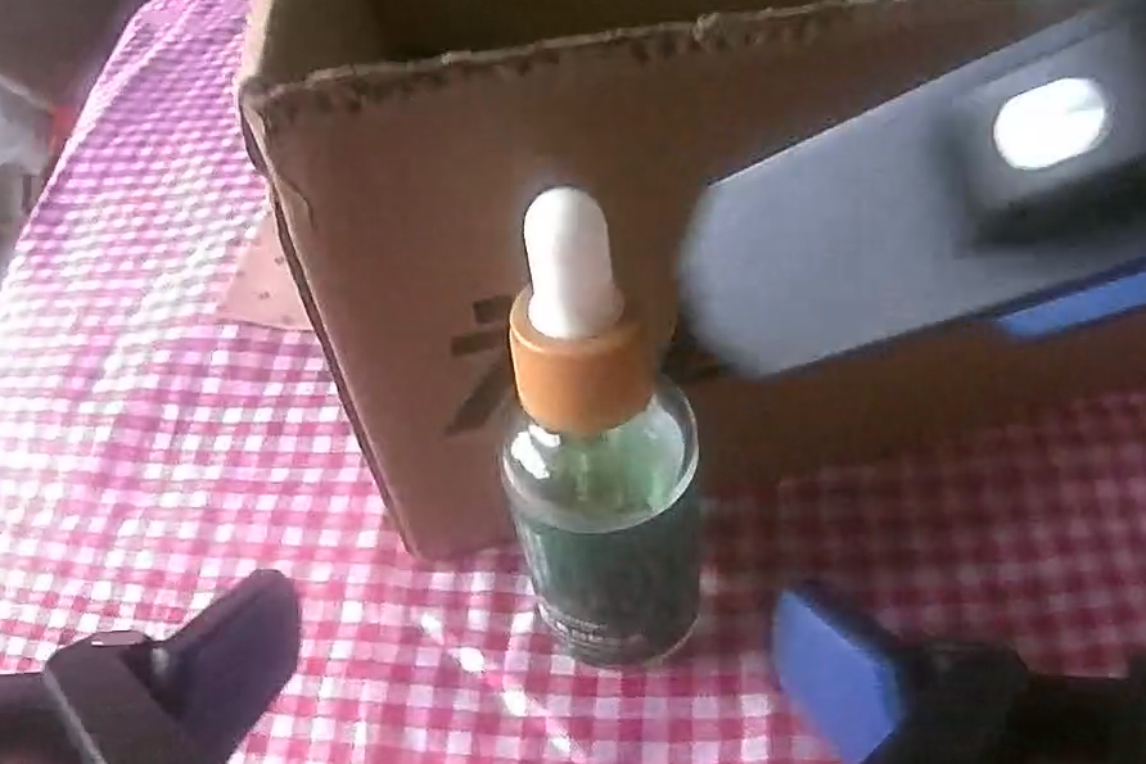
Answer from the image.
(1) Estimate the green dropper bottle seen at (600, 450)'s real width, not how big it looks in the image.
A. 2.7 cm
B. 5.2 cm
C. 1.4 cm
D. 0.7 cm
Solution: A. 2.7 cm
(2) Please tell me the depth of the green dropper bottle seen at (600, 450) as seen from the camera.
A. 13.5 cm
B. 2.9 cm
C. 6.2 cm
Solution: A. 13.5 cm
